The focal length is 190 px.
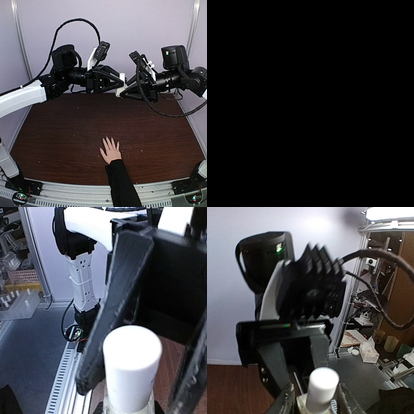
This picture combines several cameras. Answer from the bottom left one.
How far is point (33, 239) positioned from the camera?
2.314 ft

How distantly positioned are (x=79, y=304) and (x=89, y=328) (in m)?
0.120

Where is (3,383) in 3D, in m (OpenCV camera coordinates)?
(-0.362, 0.254, 0.556)

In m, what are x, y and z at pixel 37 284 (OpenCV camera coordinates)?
(-0.343, -0.136, 0.918)

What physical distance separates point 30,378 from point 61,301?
415 mm

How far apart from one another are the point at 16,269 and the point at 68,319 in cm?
45.8

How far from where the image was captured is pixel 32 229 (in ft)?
2.224

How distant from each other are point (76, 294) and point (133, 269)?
479mm

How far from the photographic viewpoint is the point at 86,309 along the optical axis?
57.7cm

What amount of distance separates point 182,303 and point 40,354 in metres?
0.629

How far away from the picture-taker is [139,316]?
126mm

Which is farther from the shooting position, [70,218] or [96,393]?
[96,393]

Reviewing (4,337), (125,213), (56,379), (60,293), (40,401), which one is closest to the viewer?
(125,213)

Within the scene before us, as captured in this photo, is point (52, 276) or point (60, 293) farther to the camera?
point (60, 293)

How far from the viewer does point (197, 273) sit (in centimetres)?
8.9

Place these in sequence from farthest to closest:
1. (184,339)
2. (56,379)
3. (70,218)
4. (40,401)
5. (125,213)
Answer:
(56,379), (40,401), (70,218), (125,213), (184,339)

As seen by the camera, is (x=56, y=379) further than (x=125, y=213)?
Yes

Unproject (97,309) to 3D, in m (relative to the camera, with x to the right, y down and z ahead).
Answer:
(-0.020, -0.003, 0.608)

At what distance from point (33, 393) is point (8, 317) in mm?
447

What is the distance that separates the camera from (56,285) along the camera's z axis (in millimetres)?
840

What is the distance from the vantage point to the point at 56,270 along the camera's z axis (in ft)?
2.600

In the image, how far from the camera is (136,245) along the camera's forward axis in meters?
0.084

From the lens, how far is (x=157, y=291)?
0.360ft
